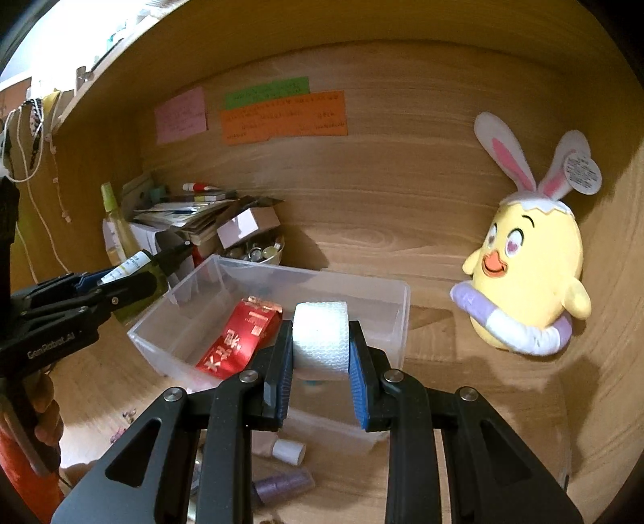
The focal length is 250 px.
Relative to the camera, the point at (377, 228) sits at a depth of 0.356 metres.
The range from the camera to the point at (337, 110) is 0.281 metres.
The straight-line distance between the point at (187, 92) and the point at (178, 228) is 0.265 metres.
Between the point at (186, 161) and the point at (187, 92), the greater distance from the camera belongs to the point at (186, 161).
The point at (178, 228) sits 0.296 metres from the camera.
